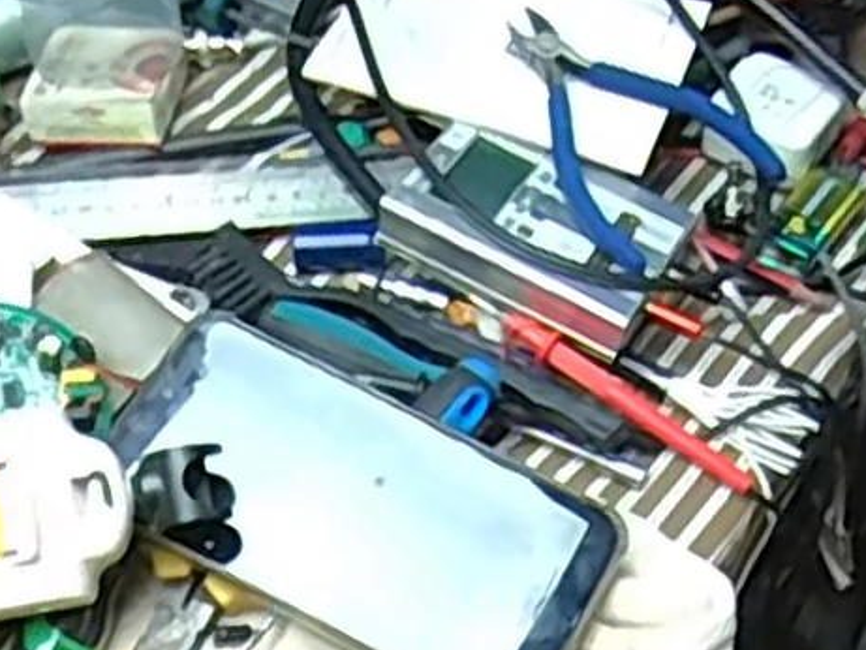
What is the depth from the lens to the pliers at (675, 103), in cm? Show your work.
Opposite edges: (509, 26), (784, 180)
Real size parallel to the image plane: about 12.3 cm
Size in the image = sqrt((784 - 509)^2 + (180 - 26)^2) = 315 px
Focal length: about 1340 px
Depth = focal length * real size / size in the image = 1340 * 12.3 / 315 = 52.3 cm
